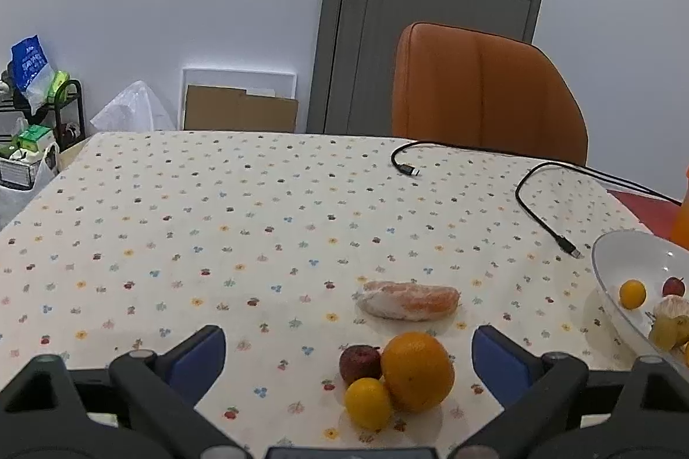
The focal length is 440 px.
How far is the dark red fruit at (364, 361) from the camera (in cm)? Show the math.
Physical size ≈ 2.4 cm
Edge pixels: (339, 369), (380, 357)
Size in the image = √((380 - 339)² + (369 - 357)²) = 43 px
Depth = focal length × physical size / size in the image = 440 × 2.4 / 43 = 24.6 cm
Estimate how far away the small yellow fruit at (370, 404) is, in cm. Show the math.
Physical size ≈ 2.4 cm
Edge pixels: (347, 416), (389, 395)
Size in the image = √((389 - 347)² + (416 - 395)²) = 47 px
Depth = focal length × physical size / size in the image = 440 × 2.4 / 47 = 22.5 cm
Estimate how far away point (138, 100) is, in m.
1.434
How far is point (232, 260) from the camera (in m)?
0.321
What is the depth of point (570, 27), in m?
1.363
